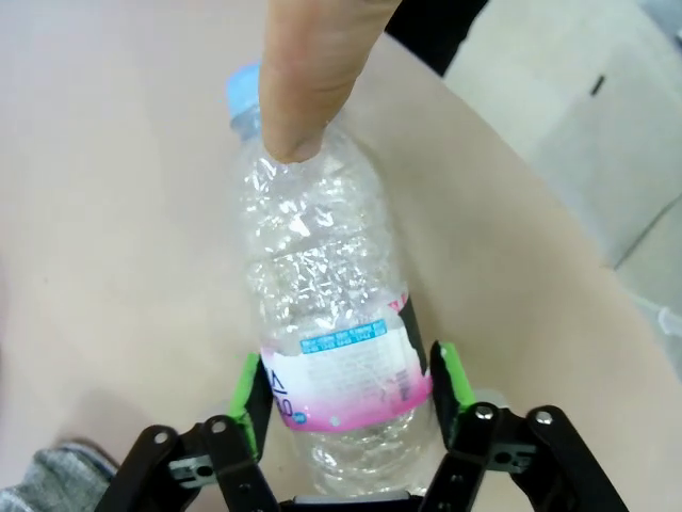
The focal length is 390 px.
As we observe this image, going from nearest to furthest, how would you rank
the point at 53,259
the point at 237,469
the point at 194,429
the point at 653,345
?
the point at 237,469
the point at 194,429
the point at 653,345
the point at 53,259

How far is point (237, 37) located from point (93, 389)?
0.641 feet

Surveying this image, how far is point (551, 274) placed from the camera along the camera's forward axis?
0.479 feet

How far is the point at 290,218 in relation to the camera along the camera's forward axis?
120 mm

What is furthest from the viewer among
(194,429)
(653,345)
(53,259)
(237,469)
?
(53,259)

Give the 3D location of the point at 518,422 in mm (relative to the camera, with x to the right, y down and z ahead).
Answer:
(52, 45, 99)

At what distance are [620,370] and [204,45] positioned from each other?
0.245m

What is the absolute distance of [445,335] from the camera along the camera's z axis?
15.4 centimetres

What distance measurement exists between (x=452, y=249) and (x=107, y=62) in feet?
0.617

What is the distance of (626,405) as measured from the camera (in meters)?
0.150

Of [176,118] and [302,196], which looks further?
[176,118]

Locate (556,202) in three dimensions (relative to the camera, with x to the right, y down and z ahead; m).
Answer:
(0.089, -0.027, 0.142)

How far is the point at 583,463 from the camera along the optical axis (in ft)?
0.245

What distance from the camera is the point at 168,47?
0.488 feet

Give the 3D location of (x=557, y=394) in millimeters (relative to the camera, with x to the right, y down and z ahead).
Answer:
(100, 58, 153)

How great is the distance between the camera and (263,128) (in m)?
0.115

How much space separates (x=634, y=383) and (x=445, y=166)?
143mm

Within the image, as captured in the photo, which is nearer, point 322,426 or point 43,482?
point 322,426

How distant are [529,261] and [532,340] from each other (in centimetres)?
3.4

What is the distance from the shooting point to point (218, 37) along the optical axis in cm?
14.6

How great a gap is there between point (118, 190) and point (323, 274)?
11.5cm

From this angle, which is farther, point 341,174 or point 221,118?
point 221,118

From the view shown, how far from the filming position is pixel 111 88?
0.506ft
